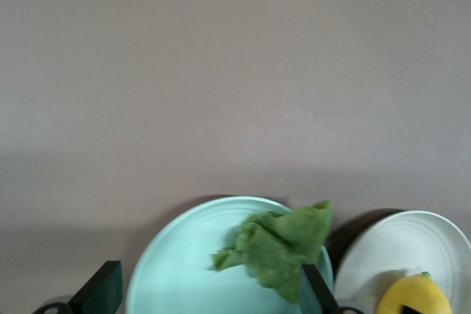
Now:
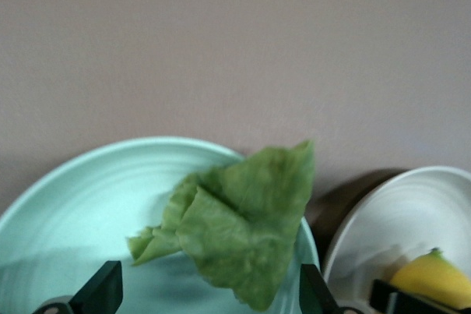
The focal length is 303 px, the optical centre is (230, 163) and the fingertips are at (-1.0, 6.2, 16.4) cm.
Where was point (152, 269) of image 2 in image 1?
[226, 274]
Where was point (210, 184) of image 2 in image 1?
[263, 221]
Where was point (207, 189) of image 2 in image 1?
[262, 225]
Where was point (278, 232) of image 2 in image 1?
[306, 254]
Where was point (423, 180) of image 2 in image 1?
[410, 218]
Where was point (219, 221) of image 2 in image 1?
[270, 247]
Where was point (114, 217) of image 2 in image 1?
[204, 241]
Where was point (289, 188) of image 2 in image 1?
[315, 229]
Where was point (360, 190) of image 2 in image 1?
[365, 222]
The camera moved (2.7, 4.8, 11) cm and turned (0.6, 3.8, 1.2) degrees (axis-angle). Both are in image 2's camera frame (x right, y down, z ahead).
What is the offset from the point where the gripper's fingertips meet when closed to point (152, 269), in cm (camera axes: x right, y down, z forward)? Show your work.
Match in image 1: (226, 274)
Lens distortion: small
Corrected for the turn = (226, 274) rotated by (-0.6, -3.8, -1.2) degrees = (208, 278)
Parallax in x = 208 - 152 = 56 px
Pixels from centre = 208 - 230 = -22 px
Depth = (focal length · move right - pixels from centre · move ahead) / parallax = (303 · 2.7 - (-22) · 11) / 56 = (818.1 - (-242)) / 56 = 1060.1 / 56 = 18.9 cm
Right of the camera = (x - centre x) · depth / focal length = (152 - 230) · 18.9 / 303 = -4.9 cm
Down from the camera = (y - centre y) · depth / focal length = (269 - 163) · 18.9 / 303 = 6.6 cm
Offset = (right, down, depth) - fingertips = (-4.9, 6.6, 18.9) - (-1.0, 6.2, 16.4) = (-3.9, 0.4, 2.5) cm
Between the fingers? no
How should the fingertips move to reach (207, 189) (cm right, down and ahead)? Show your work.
Match in image 1: (262, 225)
Lens distortion: small
Corrected for the turn = (262, 225) rotated by (-0.6, -3.8, -1.2) degrees = (243, 228)
Parallax in y = 228 - 189 = 39 px
Pixels from centre = 228 - 163 = 65 px
Depth = (focal length · move down - pixels from centre · move ahead) / parallax = (303 · 4.8 - 65 · 11) / 39 = (1454.4 - 715) / 39 = 739.4 / 39 = 19.0 cm
Right of the camera = (x - centre x) · depth / focal length = (207 - 230) · 19.0 / 303 = -1.4 cm
Down from the camera = (y - centre y) · depth / focal length = (189 - 163) · 19.0 / 303 = 1.6 cm
Offset = (right, down, depth) - fingertips = (-1.4, 1.6, 19.0) - (-1.0, 6.2, 16.4) = (-0.4, -4.6, 2.6) cm
Between the fingers? no
